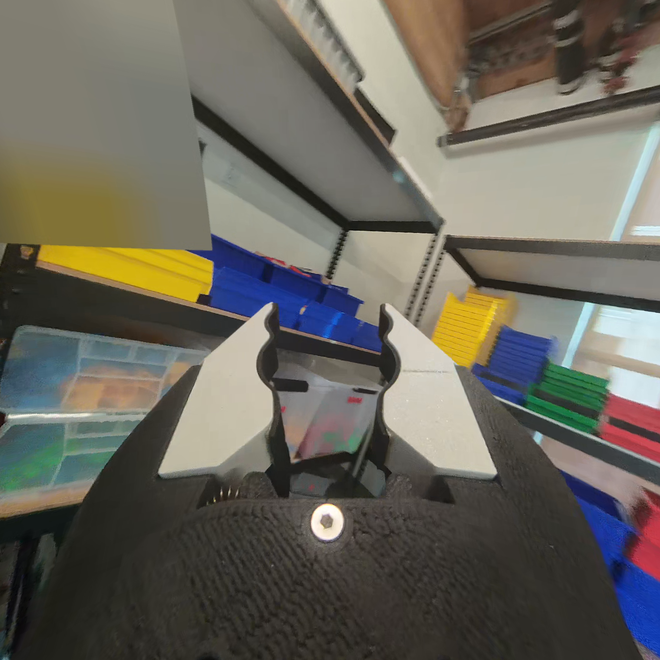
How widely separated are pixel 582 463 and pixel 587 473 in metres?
0.044

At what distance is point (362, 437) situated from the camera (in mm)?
1270

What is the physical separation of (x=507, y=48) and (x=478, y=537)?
115.70 inches

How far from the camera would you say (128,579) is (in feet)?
0.143

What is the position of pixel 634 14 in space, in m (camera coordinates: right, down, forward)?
(1.431, -1.487, 1.304)

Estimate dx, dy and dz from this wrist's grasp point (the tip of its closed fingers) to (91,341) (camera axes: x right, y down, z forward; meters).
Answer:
(-0.465, 0.036, 0.386)

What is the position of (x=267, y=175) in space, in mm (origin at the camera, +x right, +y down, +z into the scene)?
(-293, -729, 1306)

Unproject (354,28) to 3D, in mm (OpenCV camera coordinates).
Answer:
(123, -1527, 1400)

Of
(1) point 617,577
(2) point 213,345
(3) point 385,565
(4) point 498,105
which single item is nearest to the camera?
(3) point 385,565

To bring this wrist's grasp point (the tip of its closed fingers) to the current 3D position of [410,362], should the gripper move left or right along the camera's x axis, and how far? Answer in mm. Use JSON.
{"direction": "right", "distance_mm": 28}

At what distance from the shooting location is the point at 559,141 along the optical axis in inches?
67.67

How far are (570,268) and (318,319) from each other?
1146mm

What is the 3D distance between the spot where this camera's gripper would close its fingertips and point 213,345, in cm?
67.9

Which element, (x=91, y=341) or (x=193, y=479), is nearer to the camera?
(x=193, y=479)

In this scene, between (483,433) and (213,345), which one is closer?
(483,433)

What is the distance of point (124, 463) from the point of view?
2.54 inches

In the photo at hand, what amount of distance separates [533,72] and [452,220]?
1005 mm

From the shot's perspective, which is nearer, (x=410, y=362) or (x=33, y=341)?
(x=410, y=362)

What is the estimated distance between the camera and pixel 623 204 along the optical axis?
1458 millimetres

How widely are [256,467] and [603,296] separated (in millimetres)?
1944

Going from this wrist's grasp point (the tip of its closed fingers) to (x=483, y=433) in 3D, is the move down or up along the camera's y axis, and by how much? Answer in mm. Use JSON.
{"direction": "down", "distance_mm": 40}

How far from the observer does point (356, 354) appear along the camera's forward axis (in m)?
1.093

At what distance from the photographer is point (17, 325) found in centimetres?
45.1

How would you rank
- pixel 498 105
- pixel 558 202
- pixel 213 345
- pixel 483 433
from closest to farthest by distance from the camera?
pixel 483 433 < pixel 213 345 < pixel 558 202 < pixel 498 105

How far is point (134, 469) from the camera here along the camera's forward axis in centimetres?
6.3

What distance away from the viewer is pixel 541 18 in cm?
169.8

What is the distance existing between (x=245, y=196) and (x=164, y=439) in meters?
1.406
